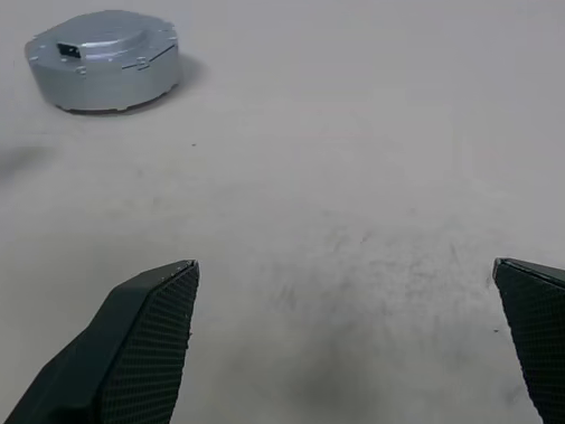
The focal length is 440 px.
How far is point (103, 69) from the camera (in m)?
0.245
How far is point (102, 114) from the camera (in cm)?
26.3
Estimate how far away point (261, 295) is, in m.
0.171
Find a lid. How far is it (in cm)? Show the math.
Location: (104, 55)
Edges: (31, 71), (178, 52)
Size in the image = sqrt((178 - 31)^2 + (71 - 52)^2) = 148 px
Actual size ≈ 8.5 cm
Depth = focal length * actual size / size in the image = 440 * 8.5 / 148 = 25.3 cm
